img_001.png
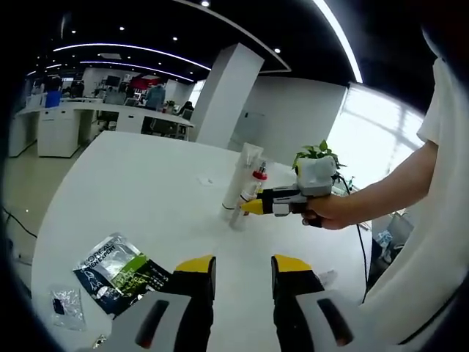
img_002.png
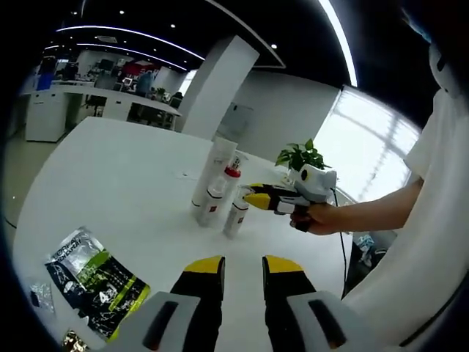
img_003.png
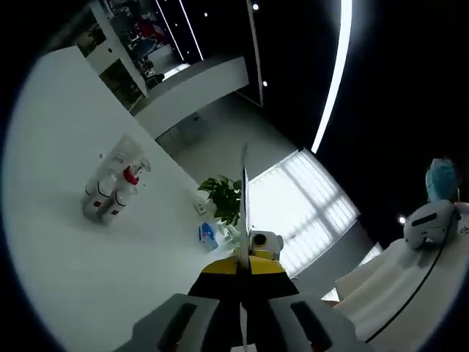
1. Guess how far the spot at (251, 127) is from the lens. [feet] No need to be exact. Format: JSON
{"estimate_ft": 10}
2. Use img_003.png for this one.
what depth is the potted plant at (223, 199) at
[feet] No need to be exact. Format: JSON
{"estimate_ft": 3}
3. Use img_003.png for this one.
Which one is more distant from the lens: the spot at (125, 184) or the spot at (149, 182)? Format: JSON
{"estimate": "spot at (149, 182)"}
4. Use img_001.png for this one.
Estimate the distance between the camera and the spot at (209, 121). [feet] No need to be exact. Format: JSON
{"estimate_ft": 8}
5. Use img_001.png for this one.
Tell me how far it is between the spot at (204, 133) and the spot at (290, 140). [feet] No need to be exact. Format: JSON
{"estimate_ft": 5}
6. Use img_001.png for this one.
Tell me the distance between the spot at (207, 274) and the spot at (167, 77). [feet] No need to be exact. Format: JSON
{"estimate_ft": 21}
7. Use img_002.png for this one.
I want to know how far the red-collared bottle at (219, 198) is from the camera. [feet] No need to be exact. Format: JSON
{"estimate_ft": 1}
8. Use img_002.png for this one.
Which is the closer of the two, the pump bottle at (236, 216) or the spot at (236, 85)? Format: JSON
{"estimate": "pump bottle at (236, 216)"}
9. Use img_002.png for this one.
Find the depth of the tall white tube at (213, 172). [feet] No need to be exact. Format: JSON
{"estimate_ft": 1}
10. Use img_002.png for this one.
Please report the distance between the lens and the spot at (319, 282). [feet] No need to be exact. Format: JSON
{"estimate_ft": 1}
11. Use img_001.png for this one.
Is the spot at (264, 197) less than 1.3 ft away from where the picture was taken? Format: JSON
{"estimate": true}
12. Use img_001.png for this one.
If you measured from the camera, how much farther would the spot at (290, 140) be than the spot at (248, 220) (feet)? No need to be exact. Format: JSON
{"estimate_ft": 8}
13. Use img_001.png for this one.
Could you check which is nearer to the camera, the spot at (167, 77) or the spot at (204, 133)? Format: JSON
{"estimate": "spot at (204, 133)"}
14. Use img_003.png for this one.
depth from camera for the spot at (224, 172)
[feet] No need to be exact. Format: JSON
{"estimate_ft": 9}
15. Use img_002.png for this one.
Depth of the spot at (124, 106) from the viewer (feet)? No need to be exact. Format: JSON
{"estimate_ft": 4}
